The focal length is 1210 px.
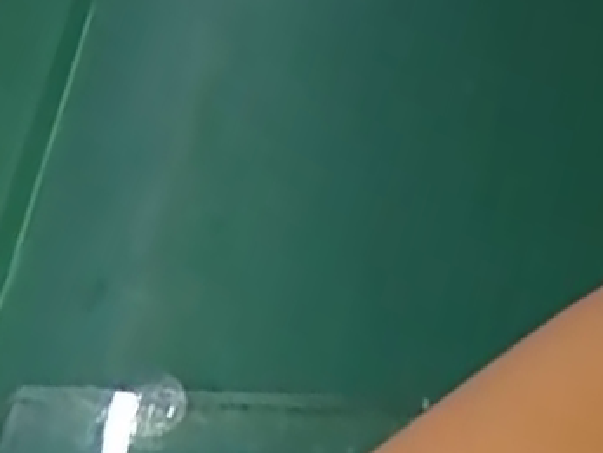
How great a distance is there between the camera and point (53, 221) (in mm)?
505

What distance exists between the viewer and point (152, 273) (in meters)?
0.474

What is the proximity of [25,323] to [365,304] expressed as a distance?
0.447 ft

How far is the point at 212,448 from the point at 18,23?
274mm

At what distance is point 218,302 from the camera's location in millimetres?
467

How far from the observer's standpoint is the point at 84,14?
572 millimetres

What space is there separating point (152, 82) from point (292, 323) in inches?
5.45

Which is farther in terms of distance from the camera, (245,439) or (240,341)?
(240,341)

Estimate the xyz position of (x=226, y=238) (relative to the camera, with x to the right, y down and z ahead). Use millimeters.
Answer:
(-29, 5, 473)

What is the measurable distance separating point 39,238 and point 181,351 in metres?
0.084

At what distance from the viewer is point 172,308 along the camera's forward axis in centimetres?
46.6

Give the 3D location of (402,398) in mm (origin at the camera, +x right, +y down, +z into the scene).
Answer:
(41, 69, 494)

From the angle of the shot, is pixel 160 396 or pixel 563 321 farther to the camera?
pixel 160 396

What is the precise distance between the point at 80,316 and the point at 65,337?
1.0 centimetres

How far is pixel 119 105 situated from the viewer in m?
0.534

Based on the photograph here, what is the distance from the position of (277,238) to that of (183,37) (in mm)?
118

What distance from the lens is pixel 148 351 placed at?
0.461 metres

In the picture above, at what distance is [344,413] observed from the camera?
42.4 centimetres

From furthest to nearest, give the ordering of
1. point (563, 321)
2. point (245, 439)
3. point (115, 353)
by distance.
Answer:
point (115, 353)
point (245, 439)
point (563, 321)

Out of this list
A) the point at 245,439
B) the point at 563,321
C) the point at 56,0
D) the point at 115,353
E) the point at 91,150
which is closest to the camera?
the point at 563,321

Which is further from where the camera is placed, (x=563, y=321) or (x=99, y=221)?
(x=99, y=221)

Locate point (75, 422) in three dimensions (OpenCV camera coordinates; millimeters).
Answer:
(-76, 66, 417)

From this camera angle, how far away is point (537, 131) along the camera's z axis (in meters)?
0.542
